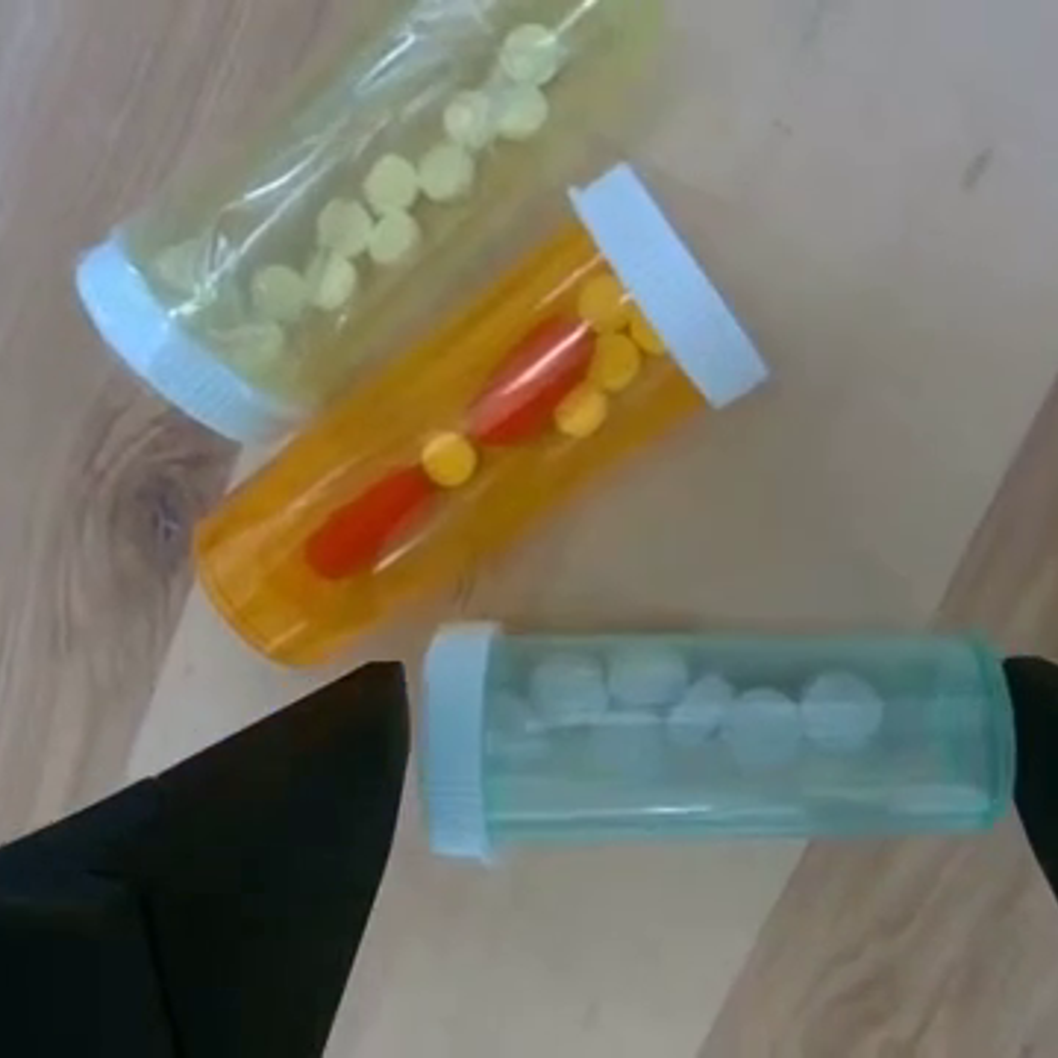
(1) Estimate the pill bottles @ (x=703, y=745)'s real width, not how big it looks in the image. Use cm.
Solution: 2.2
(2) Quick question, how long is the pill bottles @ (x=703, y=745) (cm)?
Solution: 6.4
